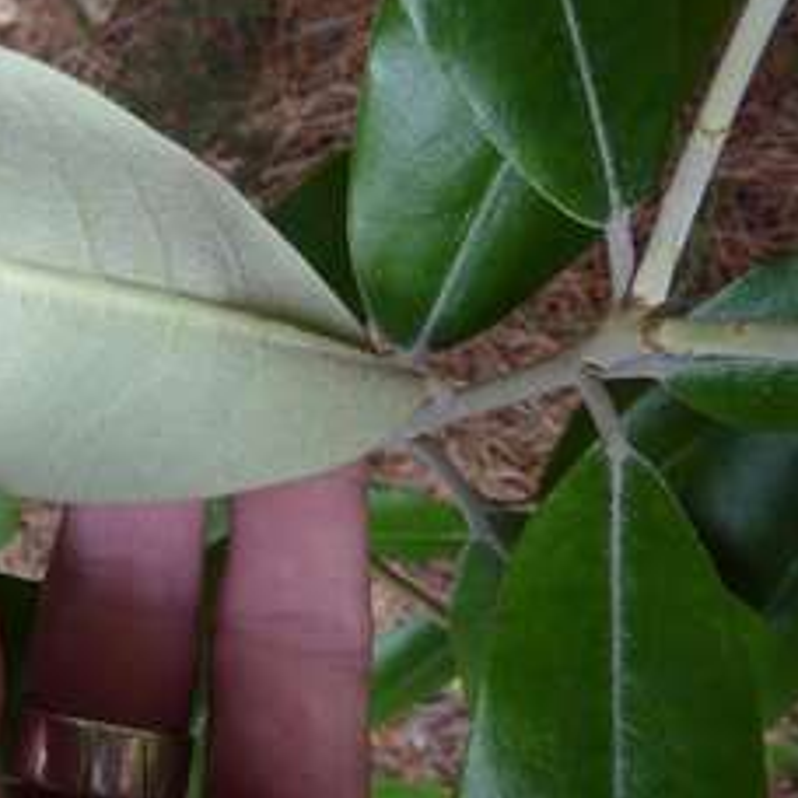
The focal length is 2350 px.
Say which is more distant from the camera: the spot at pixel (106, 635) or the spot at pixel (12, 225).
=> The spot at pixel (106, 635)
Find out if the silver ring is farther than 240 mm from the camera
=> Yes
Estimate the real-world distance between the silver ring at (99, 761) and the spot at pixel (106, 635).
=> 20 mm
